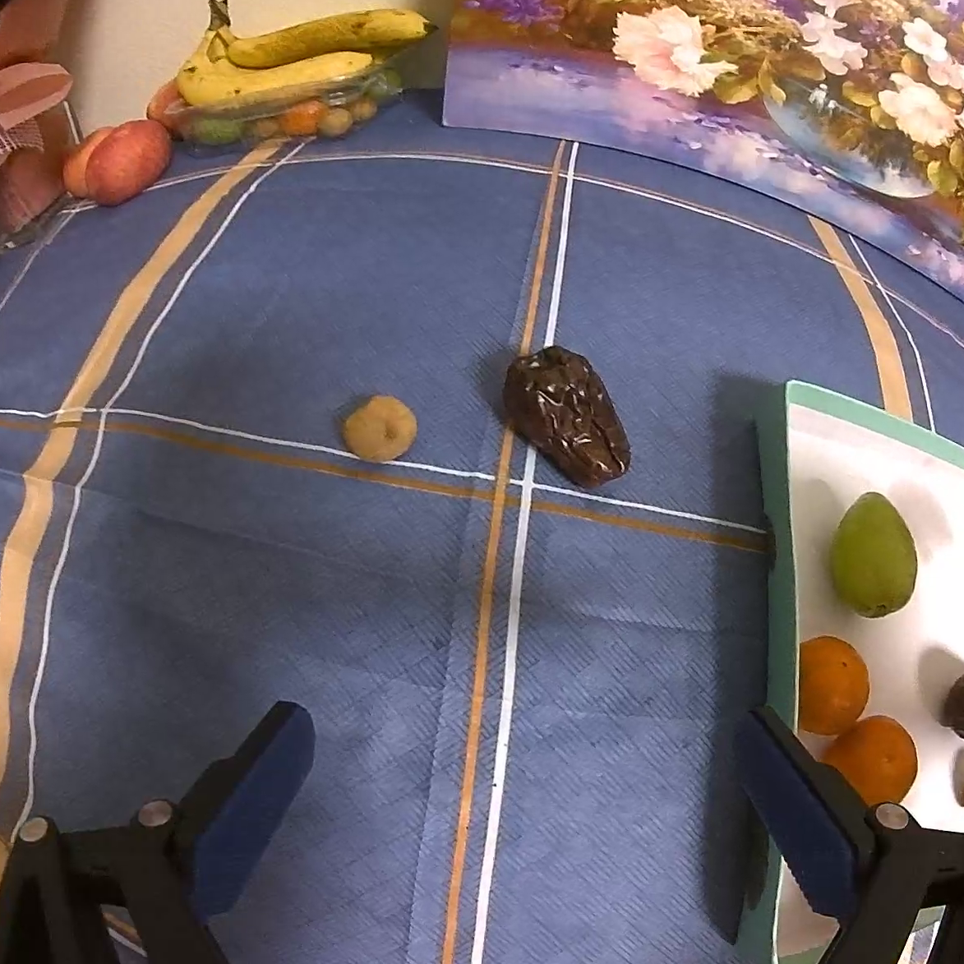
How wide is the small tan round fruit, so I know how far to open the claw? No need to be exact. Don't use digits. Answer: Twenty-six millimetres
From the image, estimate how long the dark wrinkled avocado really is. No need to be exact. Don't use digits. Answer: Fifty-four millimetres
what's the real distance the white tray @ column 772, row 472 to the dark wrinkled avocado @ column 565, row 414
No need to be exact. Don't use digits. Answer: Eighty-nine millimetres
